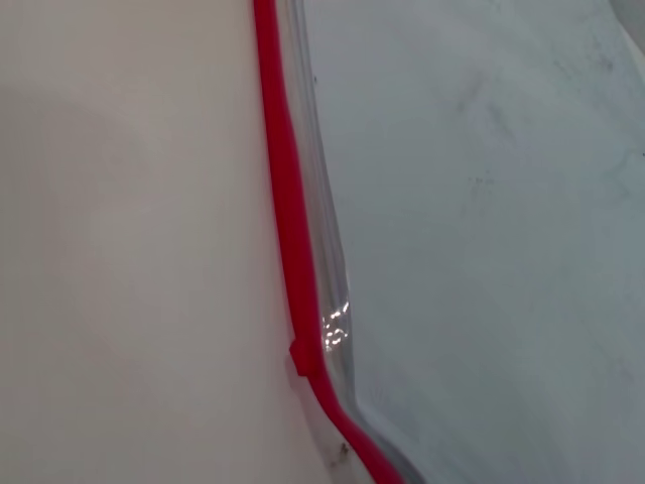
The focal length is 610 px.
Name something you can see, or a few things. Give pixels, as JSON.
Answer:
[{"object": "bag", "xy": [484, 202]}, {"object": "zipper", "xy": [287, 202]}, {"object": "strip", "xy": [299, 355]}]

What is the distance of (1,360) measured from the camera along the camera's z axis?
0.14 m

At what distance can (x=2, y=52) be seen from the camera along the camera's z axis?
0.555ft
